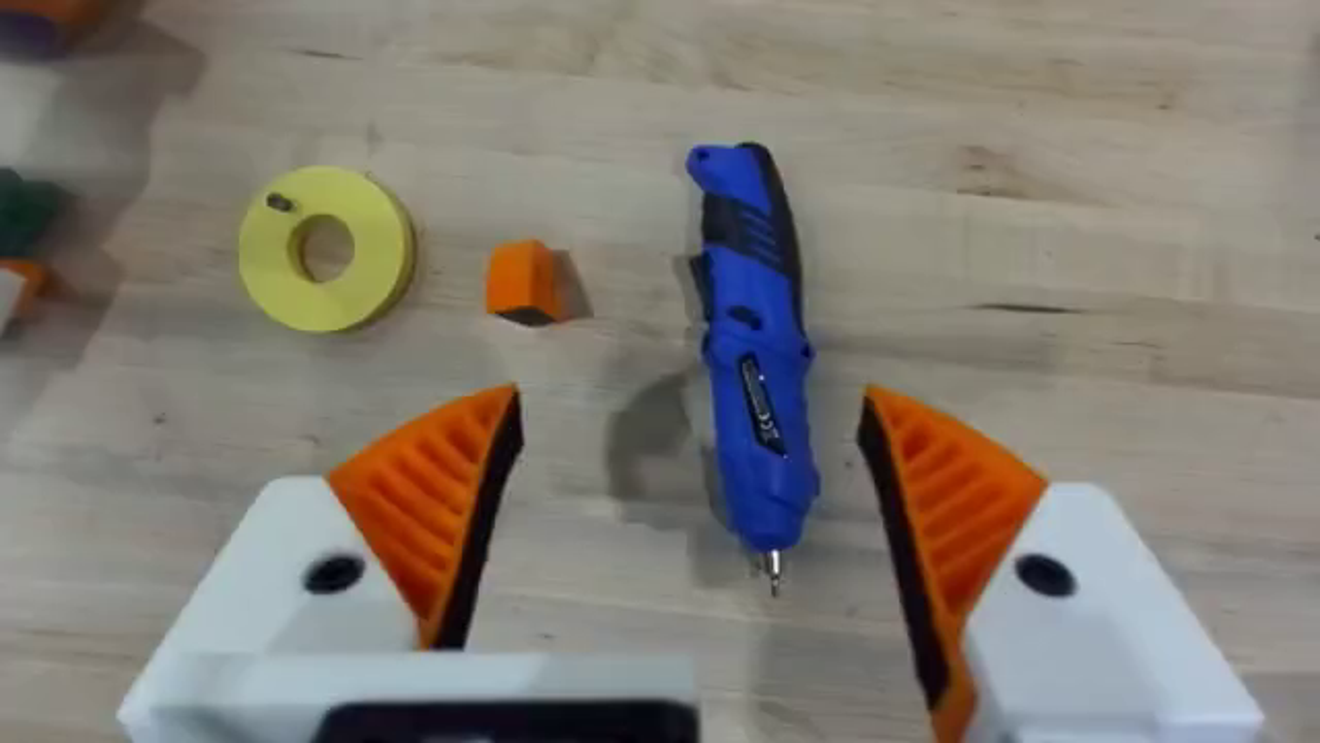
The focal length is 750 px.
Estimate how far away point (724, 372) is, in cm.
37.5
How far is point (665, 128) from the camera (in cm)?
41.6
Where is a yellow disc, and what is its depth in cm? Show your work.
Pixel: (314, 306)
Edges: (240, 249), (413, 249)
Apparent span = 413 - 240 = 173 px
Actual span ≈ 9.3 cm
Depth = focal length · actual span / apparent span = 750 · 9.3 / 173 = 40.3 cm
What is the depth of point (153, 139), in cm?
42.2
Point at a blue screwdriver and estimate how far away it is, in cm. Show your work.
Pixel: (757, 353)
Edges: (730, 148), (785, 550)
Apparent span = √((785 - 730)² + (550 - 148)²) = 406 px
Actual span ≈ 20.3 cm
Depth = focal length · actual span / apparent span = 750 · 20.3 / 406 = 37.5 cm
